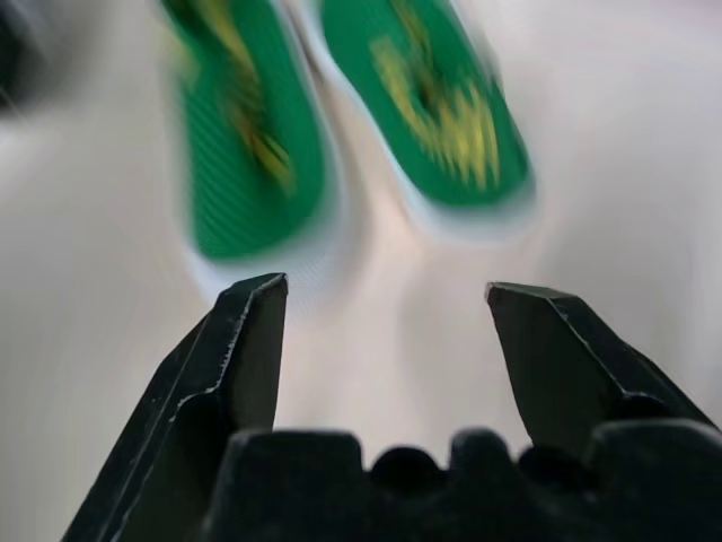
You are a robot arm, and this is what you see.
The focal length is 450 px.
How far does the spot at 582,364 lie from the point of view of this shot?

The spot at 582,364 sits about 6.8 cm away.

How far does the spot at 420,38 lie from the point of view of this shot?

The spot at 420,38 sits about 20.4 cm away.

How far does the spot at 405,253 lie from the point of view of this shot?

The spot at 405,253 sits about 19.2 cm away.

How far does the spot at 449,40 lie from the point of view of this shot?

The spot at 449,40 sits about 20.7 cm away.

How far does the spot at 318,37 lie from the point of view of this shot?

The spot at 318,37 sits about 20.9 cm away.

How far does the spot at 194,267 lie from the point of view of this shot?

The spot at 194,267 sits about 18.3 cm away.

